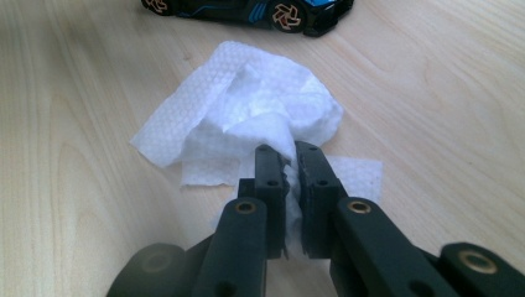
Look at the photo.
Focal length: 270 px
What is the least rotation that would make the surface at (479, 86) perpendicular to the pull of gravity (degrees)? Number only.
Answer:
0
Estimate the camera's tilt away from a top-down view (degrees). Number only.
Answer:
30
